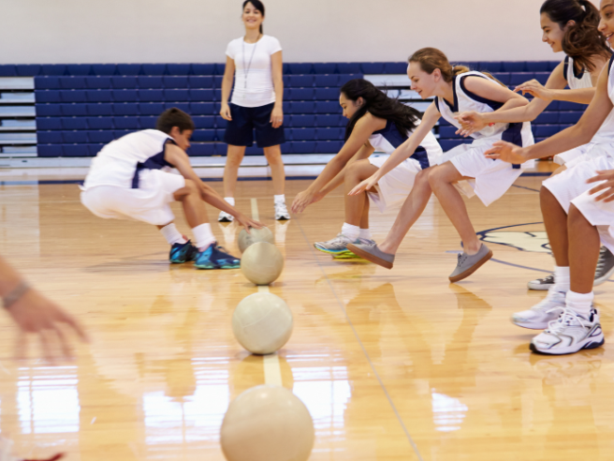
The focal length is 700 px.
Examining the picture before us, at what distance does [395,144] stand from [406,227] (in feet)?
2.65

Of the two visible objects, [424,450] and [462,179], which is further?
[462,179]

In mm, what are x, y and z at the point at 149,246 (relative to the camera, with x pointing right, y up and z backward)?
(-1073, -111, -4815)

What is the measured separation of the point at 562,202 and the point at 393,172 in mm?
1723

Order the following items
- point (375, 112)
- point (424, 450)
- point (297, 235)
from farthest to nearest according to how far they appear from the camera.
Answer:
point (297, 235), point (375, 112), point (424, 450)

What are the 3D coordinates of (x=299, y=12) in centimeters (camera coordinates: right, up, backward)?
(-13, 354, -1142)

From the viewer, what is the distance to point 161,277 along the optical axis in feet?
12.5

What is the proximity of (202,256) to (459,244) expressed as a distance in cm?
179

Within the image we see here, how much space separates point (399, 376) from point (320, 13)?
10.1 meters

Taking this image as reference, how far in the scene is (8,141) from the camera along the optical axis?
37.9ft

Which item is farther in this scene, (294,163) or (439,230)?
(294,163)

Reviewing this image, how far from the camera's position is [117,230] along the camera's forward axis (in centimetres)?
560

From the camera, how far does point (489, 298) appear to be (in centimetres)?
321

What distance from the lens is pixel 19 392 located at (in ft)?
6.78

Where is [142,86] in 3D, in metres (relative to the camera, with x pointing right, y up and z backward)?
(-2.61, 2.28, -11.21)

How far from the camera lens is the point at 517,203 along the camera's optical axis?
693 centimetres

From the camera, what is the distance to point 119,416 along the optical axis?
1.88 metres

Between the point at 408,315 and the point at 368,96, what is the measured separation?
1.86 metres

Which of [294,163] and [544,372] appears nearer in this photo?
[544,372]

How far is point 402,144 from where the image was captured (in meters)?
3.80

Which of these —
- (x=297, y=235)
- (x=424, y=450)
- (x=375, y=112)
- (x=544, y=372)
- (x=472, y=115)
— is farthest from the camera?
(x=297, y=235)

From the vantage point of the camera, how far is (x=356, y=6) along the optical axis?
11475 mm

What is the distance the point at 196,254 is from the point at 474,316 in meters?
1.85
